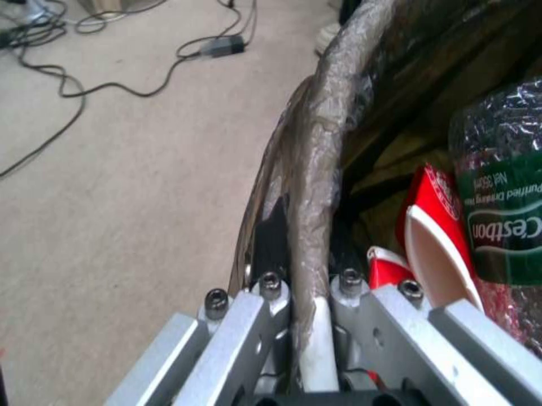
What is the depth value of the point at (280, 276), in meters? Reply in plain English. The point at (280, 276) appears at a camera distance of 0.109 meters.
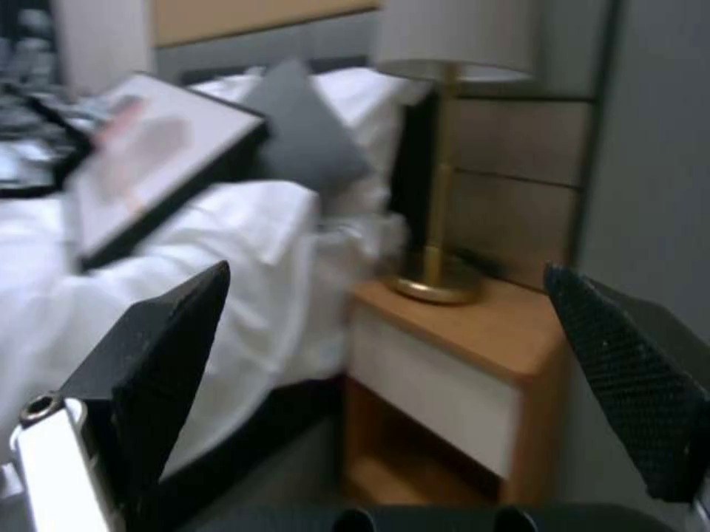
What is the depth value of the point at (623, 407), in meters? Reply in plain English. The point at (623, 407) appears at a camera distance of 0.090 meters.
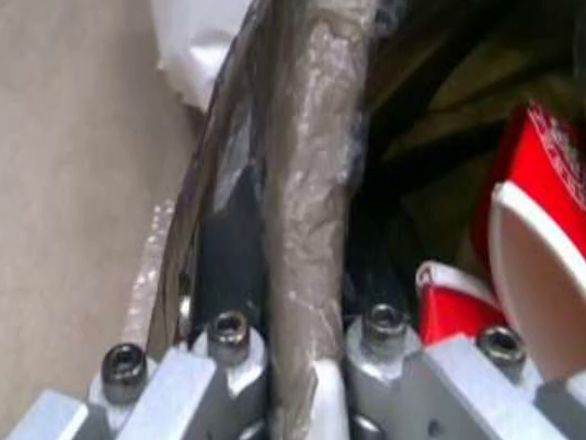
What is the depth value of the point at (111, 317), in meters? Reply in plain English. The point at (111, 317) appears at a camera distance of 0.561 meters.
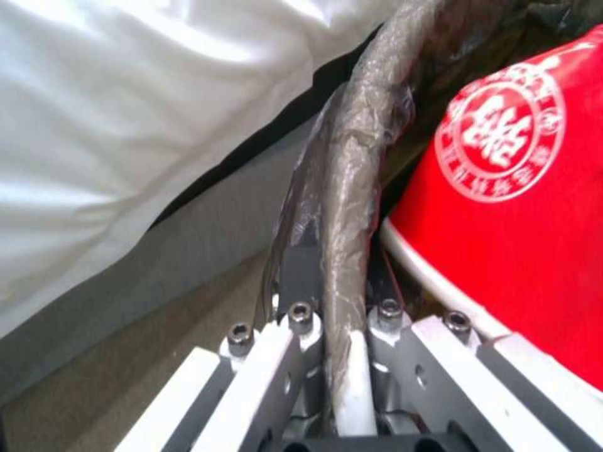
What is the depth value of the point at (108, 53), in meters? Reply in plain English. The point at (108, 53) appears at a camera distance of 0.249 meters.
